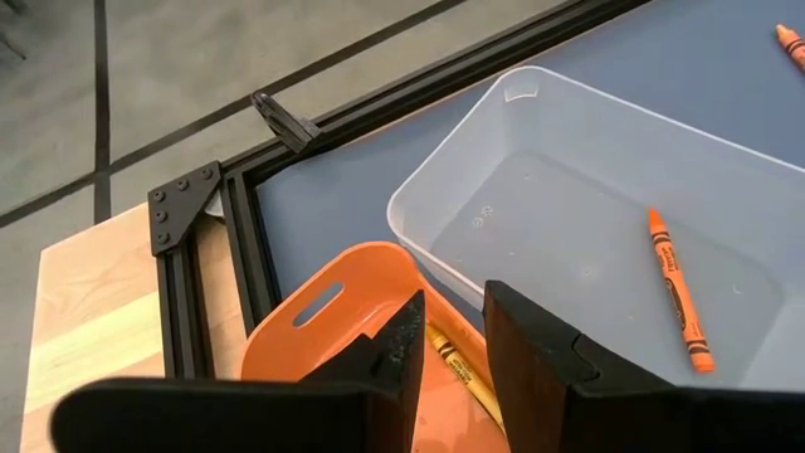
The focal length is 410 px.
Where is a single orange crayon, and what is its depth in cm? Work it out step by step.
Pixel: (674, 283)
Opposite edges: (649, 209), (706, 372)
Span in pixels = √((706 - 649)² + (372 - 209)²) = 173 px
True span ≈ 9.1 cm
Distance from the camera = focal length · true span / span in pixels = 410 · 9.1 / 173 = 21.6 cm
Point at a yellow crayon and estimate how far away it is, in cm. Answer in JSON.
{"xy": [455, 365], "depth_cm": 22.1}
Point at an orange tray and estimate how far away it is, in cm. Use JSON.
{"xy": [330, 320], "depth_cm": 23.0}
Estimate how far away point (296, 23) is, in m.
1.81
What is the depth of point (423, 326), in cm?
8.1
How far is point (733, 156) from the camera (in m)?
0.18
